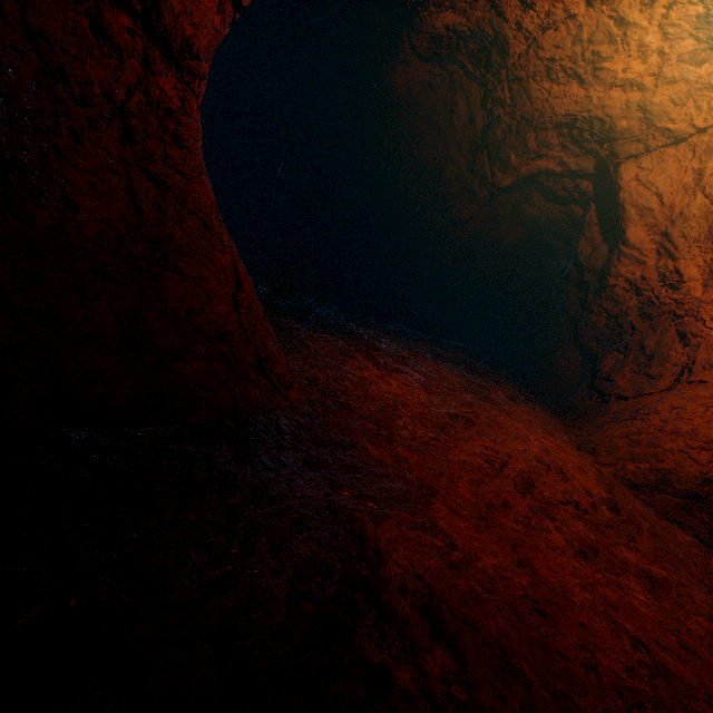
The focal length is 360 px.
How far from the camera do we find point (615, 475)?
10.7 feet

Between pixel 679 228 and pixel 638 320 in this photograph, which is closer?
pixel 679 228

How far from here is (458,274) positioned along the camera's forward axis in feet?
25.7

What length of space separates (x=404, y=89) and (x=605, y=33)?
2.92m

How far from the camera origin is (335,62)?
21.1ft

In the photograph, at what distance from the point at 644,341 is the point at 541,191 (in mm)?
3318

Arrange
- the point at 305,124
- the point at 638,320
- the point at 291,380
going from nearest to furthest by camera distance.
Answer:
the point at 291,380, the point at 638,320, the point at 305,124

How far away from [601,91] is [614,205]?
186cm

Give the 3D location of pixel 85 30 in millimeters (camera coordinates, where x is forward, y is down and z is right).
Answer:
(1399, -1279, -1065)

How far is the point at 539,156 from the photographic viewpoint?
598cm

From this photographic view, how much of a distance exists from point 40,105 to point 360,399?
2.27m

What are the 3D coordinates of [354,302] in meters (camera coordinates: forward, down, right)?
(7.35, -1.11, -0.03)

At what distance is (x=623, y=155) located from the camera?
510 cm

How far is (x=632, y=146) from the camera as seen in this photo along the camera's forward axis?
5000 mm

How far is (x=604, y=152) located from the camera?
5309 millimetres

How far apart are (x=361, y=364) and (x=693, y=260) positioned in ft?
14.9

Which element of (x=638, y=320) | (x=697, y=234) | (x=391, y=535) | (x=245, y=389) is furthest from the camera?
(x=638, y=320)

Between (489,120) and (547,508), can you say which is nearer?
(547,508)

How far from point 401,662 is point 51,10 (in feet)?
7.78

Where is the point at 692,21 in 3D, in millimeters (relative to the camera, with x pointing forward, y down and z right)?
(3758, -3529, 3541)

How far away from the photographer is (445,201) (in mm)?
7254

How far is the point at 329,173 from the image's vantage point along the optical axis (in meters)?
7.12
